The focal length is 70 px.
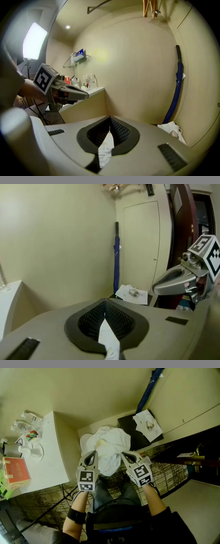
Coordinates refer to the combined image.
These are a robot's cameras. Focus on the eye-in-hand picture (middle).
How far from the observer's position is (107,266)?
30.11 inches

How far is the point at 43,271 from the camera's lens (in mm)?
332

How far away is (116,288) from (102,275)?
24.3 cm

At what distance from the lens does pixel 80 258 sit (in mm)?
507

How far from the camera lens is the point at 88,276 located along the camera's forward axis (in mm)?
611

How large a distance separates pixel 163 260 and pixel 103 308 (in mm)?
669

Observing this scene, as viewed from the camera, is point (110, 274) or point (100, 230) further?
point (110, 274)

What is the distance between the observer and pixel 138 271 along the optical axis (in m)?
0.739

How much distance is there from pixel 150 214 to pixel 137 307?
2.425 ft

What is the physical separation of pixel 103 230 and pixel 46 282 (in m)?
0.629

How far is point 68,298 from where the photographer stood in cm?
51.2

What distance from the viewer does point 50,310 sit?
41.1 centimetres

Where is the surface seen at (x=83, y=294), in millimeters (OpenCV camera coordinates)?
(-242, 209, 618)

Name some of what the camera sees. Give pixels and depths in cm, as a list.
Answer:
- blue umbrella (116, 256): 75.9 cm

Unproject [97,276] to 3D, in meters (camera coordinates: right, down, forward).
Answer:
(-0.120, 0.050, 0.696)

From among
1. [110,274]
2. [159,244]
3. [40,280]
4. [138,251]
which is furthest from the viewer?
[110,274]

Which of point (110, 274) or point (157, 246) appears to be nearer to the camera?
point (157, 246)

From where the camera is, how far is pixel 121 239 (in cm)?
74.0
